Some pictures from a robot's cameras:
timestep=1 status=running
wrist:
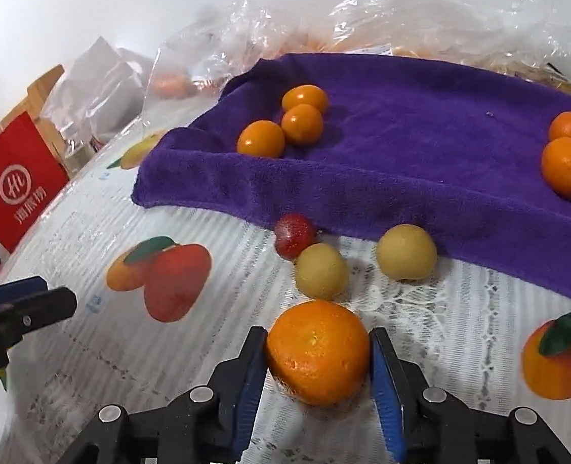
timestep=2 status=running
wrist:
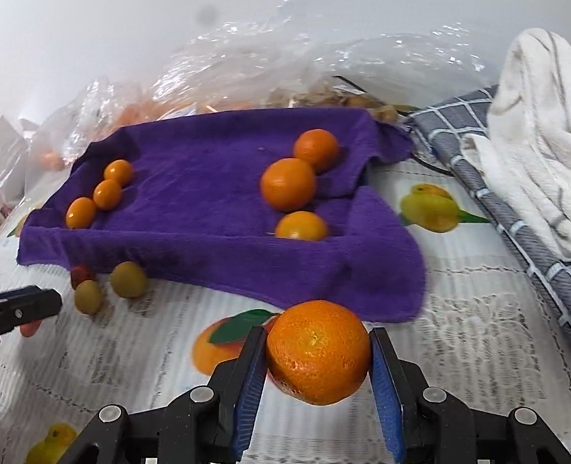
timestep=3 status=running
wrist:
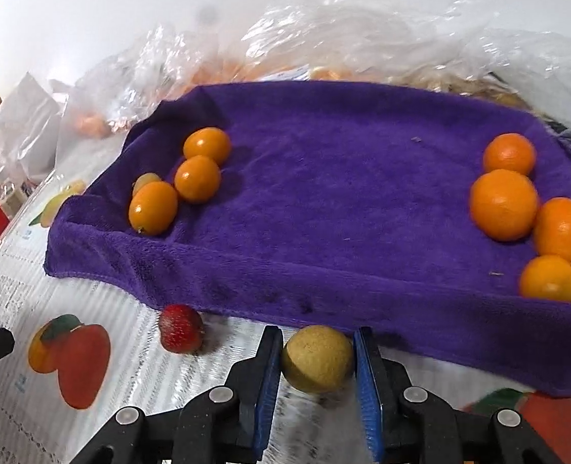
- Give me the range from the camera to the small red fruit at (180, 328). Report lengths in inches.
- approx. 5 inches
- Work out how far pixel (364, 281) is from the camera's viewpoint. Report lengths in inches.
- approx. 4 inches
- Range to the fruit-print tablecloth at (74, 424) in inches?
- approx. 5 inches
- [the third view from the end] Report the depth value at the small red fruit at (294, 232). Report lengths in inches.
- approx. 6 inches
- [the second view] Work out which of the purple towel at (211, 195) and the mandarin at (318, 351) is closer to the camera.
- the mandarin
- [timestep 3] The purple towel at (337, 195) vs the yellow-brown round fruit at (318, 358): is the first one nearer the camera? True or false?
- false
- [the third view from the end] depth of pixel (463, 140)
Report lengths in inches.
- approx. 8 inches
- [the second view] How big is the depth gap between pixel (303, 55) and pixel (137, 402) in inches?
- approx. 7 inches
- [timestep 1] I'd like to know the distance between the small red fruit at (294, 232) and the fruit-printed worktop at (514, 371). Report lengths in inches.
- approx. 5 inches
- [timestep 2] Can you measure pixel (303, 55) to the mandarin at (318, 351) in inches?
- approx. 14 inches
